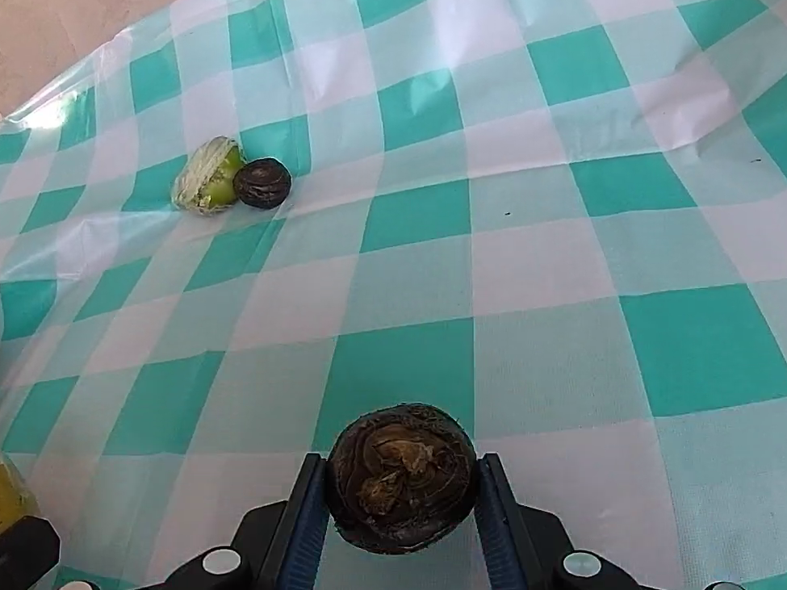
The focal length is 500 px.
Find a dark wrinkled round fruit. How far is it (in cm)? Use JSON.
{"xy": [404, 469], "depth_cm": 10.8}
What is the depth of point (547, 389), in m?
0.160
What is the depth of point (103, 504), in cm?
17.8
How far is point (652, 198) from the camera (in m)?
0.214
